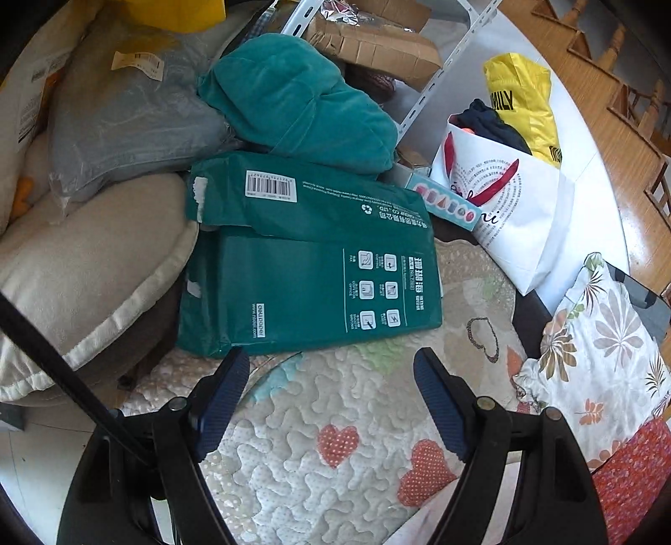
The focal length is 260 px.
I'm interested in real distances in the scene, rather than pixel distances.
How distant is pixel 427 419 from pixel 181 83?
0.562 metres

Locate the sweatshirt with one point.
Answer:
[424, 516]

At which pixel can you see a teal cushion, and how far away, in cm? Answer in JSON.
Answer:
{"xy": [294, 100], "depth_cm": 27.8}

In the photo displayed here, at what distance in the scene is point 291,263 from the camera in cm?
24.6

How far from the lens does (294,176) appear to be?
0.888 ft

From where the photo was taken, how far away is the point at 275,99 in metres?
0.275

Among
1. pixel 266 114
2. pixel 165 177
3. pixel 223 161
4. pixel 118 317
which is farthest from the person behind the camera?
pixel 266 114

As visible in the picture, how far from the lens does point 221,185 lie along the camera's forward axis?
0.218 meters

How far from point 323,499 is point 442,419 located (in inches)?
7.17

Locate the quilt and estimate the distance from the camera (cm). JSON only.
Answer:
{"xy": [336, 419], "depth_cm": 22.8}

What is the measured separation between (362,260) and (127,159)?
0.267 metres

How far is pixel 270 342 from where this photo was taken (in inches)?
8.93

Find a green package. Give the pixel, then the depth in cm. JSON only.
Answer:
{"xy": [310, 268], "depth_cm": 25.6}

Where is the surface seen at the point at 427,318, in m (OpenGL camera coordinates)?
(0.132, -0.050, -0.340)

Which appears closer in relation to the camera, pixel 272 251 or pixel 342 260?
pixel 272 251

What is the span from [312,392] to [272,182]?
0.712 ft

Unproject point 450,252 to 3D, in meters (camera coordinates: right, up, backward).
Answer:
(0.230, 0.057, -0.464)

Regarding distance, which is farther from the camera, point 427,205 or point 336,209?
point 427,205

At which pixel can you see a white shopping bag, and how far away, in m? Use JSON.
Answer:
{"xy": [516, 209], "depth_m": 0.449}

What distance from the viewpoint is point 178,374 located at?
0.619ft

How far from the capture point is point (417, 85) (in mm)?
466

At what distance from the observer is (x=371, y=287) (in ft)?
0.961
